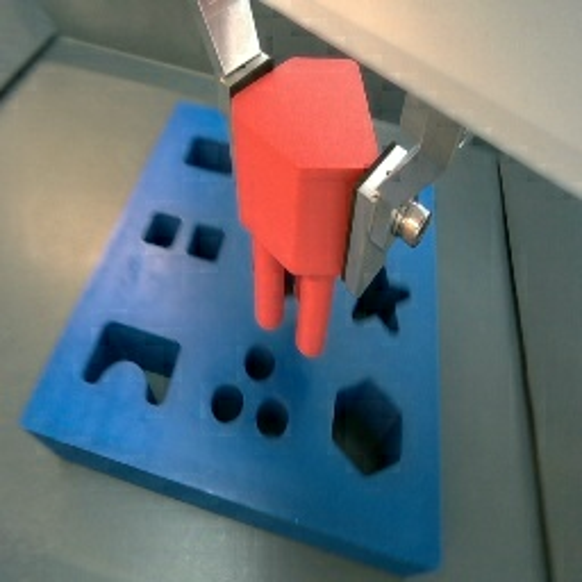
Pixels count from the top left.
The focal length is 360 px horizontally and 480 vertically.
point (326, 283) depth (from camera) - 6in.
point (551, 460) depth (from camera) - 9in.
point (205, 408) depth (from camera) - 8in.
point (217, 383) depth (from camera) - 8in.
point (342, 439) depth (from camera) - 10in.
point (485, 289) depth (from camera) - 12in.
